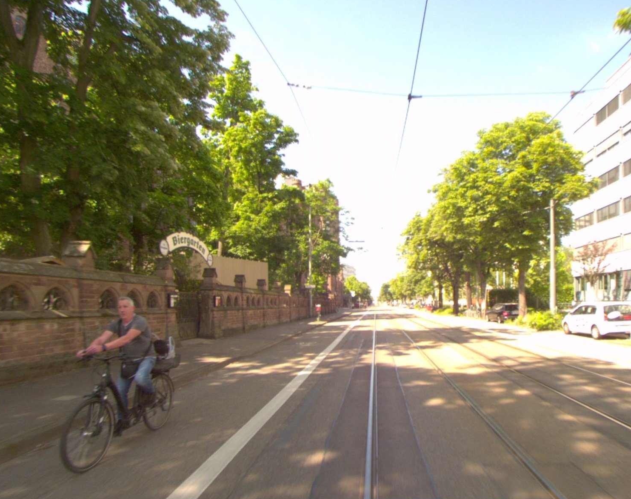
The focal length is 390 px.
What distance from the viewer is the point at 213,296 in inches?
648

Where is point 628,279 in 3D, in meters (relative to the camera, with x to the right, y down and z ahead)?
(26.74, 2.34, 29.37)

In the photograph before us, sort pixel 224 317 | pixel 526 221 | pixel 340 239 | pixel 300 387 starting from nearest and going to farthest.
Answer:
pixel 300 387 < pixel 224 317 < pixel 526 221 < pixel 340 239

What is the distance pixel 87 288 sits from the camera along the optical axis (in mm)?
9742

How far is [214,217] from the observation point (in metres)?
23.0

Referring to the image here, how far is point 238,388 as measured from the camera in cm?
802

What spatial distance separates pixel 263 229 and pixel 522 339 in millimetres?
22047

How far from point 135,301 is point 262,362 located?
12.8ft

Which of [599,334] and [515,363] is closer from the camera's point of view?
[515,363]

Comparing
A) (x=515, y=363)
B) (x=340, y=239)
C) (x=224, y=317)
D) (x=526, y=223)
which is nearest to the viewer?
(x=515, y=363)

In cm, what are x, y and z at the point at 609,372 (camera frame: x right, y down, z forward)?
(673, 274, 761)

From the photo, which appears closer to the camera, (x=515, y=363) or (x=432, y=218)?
(x=515, y=363)

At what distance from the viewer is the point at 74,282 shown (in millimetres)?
9514

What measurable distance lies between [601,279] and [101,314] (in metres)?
40.1

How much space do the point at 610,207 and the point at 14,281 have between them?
40.8 metres

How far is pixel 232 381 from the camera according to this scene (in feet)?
28.8

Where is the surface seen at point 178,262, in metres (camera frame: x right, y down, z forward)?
(-5.04, 0.62, 15.89)

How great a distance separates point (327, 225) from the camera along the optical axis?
158ft

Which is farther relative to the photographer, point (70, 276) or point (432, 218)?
point (432, 218)

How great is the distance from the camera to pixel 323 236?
174ft

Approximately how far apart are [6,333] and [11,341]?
0.60ft

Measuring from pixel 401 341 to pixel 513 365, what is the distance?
632cm

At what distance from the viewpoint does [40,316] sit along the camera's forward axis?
859cm
